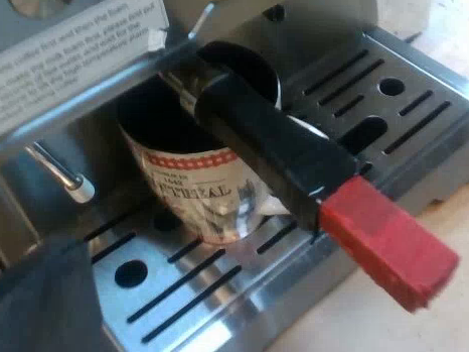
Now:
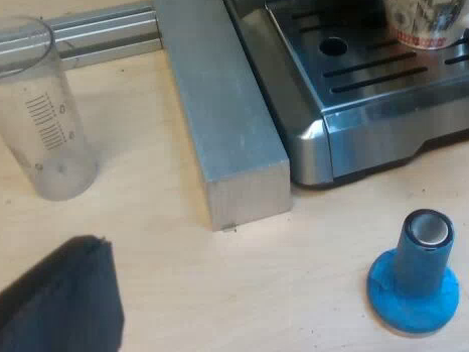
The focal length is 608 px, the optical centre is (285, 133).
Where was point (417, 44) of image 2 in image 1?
[222, 240]
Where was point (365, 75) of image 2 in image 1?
[176, 301]
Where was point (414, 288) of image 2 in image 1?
out of view
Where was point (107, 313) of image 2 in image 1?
on the gripper
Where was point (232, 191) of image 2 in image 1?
out of view
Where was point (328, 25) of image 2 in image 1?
[120, 244]
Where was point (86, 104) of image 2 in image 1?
out of view
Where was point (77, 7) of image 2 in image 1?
out of view
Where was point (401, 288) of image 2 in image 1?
out of view
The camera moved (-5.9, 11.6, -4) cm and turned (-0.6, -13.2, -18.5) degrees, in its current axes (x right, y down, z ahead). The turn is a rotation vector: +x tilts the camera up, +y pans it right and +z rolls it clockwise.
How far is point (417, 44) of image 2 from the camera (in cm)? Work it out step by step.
Same point in image 1: (222, 240)
Lens distortion: small
With the camera's turn undone = (222, 240) rotated by (0.6, 13.2, 18.5) degrees = (331, 230)
Parallax in y = 230 − 44 = 186 px
Pixels from centre = 230 − 133 = 97 px
Depth = (focal length × move down − pixels from centre × move ahead) / parallax = (608 × 11.6 − 97 × (-4)) / 186 = (7052.8 − (-388)) / 186 = 7440.8 / 186 = 40.0 cm
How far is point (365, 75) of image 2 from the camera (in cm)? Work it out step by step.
Same point in image 1: (176, 301)
Lens distortion: small
With the camera's turn undone = (176, 301) rotated by (0.6, 13.2, 18.5) degrees = (270, 270)
Parallax in y = 270 − 75 = 195 px
Pixels from centre = 270 − 133 = 137 px
Depth = (focal length × move down − pixels from centre × move ahead) / parallax = (608 × 11.6 − 137 × (-4)) / 195 = (7052.8 − (-548)) / 195 = 7600.8 / 195 = 39.0 cm
